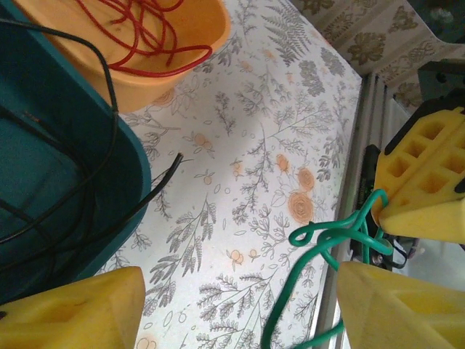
To center the adjoining orange tray near 200,22 on the tool axis, the gripper moves 3.6 centimetres left and 8.6 centimetres up.
Counting only the direction the gripper points, the adjoining orange tray near 200,22 is ahead of the jaw tips by 24.2 centimetres.
